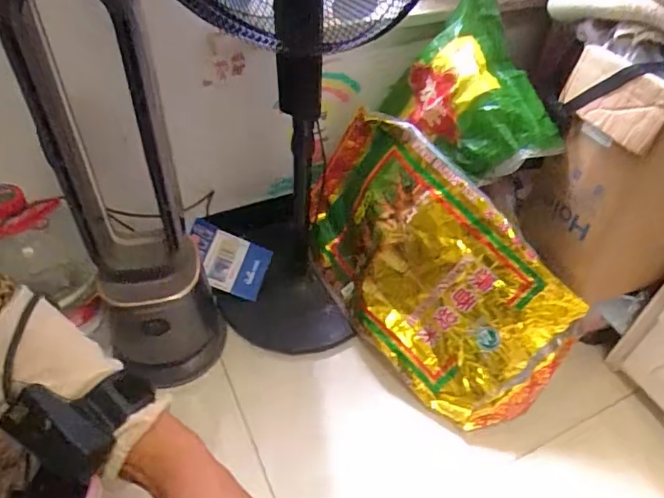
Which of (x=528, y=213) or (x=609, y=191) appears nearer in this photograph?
(x=609, y=191)

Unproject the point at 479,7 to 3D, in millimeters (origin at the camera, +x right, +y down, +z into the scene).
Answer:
(328, -537, 1156)

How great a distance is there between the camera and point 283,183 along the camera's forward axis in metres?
1.369

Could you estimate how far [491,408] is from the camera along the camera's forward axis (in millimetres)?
1099

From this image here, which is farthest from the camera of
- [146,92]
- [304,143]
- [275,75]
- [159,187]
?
[304,143]

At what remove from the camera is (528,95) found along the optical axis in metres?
1.057

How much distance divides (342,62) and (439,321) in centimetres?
69.7

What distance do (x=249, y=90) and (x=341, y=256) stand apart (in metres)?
0.454

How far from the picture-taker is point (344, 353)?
4.003 feet

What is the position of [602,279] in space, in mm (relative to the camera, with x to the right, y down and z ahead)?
(557, 62, 1081)

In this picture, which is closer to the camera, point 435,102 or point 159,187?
point 159,187

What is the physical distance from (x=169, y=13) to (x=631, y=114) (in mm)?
851

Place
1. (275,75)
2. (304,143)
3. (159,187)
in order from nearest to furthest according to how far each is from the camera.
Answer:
(159,187) → (275,75) → (304,143)

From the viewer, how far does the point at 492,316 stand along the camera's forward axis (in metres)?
1.092

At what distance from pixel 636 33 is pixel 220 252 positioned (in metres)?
0.980

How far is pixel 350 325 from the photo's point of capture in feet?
4.084

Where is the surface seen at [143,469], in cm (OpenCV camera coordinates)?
(-13.0, 15.2, 38.3)

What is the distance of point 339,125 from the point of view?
1.345 meters

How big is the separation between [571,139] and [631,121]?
0.141m

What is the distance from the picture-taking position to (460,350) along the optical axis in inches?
44.65

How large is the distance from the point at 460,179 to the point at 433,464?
59.8cm

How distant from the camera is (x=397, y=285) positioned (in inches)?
46.63
